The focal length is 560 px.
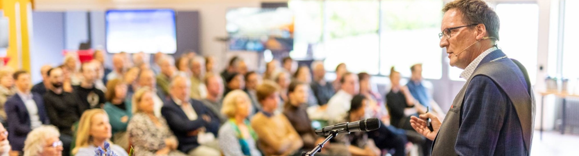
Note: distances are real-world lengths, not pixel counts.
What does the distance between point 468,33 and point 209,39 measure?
915 centimetres

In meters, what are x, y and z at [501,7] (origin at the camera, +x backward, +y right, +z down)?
(-7.87, 2.97, -0.99)

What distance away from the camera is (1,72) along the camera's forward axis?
5.24 m

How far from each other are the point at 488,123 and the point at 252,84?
4.70 metres

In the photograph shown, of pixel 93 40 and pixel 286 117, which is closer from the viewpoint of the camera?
pixel 286 117

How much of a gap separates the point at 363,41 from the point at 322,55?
2.57 feet

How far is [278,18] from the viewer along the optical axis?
9.35 metres

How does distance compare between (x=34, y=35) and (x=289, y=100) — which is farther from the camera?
(x=34, y=35)

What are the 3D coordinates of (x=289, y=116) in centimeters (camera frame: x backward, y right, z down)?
(-471, 0, 32)

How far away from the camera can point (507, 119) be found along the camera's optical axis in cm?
156

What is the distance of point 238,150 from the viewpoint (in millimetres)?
4145

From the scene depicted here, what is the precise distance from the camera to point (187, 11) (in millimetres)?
10203

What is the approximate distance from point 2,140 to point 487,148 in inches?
102

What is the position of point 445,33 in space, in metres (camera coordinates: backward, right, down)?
(-1.73, 0.48, -0.14)

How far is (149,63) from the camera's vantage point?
931 cm

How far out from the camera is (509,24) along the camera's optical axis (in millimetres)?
7828

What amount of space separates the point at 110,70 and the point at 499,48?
23.9 ft

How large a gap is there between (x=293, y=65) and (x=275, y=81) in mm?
1889

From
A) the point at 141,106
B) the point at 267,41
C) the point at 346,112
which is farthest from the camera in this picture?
the point at 267,41

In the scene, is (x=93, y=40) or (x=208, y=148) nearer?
(x=208, y=148)

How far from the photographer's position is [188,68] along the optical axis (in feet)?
24.6

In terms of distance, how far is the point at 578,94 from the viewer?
21.3 ft

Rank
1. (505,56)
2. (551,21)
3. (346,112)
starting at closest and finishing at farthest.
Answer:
(505,56) → (346,112) → (551,21)
